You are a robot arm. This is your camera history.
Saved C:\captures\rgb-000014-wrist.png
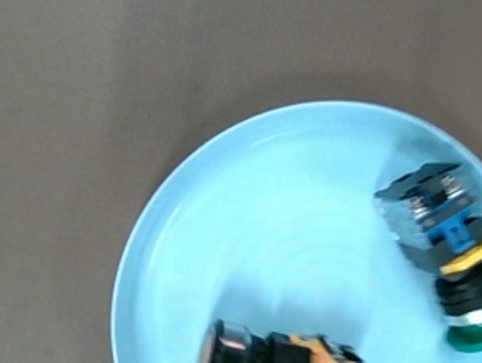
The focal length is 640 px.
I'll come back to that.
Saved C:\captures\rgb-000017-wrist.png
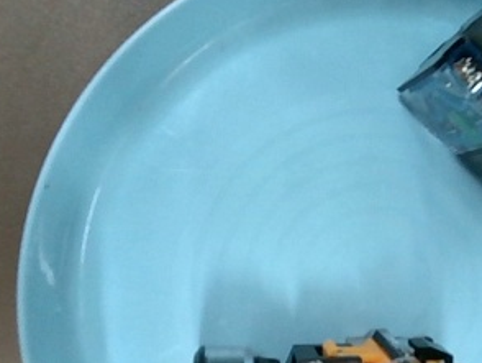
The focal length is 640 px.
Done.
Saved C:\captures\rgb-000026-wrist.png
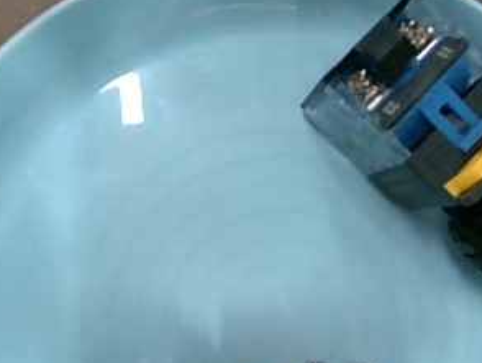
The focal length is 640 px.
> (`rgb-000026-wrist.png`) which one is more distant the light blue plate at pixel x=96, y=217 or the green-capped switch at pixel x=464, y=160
The light blue plate
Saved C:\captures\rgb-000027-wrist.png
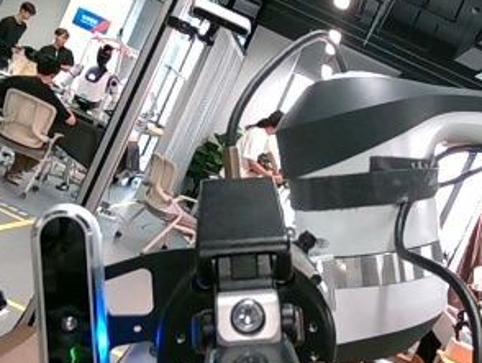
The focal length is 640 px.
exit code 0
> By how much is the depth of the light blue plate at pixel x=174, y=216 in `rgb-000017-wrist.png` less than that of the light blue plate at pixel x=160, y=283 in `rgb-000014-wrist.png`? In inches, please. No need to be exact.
4 in
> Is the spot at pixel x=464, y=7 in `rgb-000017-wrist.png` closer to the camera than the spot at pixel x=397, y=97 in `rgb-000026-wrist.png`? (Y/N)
N
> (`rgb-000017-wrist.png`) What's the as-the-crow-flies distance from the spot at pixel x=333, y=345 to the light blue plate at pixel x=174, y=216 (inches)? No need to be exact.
~2 in
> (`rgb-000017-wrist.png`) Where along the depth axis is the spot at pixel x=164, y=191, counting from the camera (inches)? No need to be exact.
~7 in
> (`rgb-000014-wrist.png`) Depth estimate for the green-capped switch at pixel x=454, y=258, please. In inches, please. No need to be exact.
~10 in
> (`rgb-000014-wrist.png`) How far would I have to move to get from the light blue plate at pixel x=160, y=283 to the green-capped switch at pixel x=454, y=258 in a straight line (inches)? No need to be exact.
~5 in
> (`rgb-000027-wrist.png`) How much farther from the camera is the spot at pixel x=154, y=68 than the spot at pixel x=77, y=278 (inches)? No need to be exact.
~42 in
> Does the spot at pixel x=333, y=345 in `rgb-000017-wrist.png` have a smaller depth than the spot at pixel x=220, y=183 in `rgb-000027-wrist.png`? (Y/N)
Y
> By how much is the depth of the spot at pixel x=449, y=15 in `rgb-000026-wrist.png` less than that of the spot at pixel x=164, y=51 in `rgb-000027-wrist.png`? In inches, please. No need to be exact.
44 in
